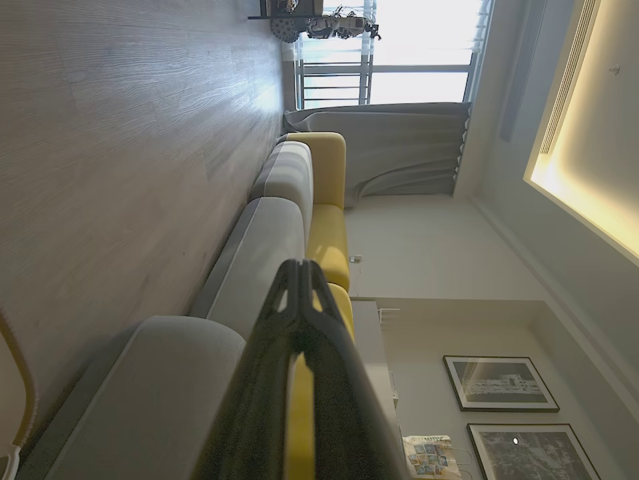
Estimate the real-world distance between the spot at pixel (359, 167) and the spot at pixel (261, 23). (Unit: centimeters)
194.8 centimeters
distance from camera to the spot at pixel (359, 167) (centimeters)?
388.6 centimeters
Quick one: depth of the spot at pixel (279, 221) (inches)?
63.1 inches
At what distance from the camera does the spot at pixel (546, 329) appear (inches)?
107.0 inches
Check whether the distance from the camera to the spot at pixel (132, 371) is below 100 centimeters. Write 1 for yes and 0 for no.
1
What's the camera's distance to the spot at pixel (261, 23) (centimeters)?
231.9 centimeters
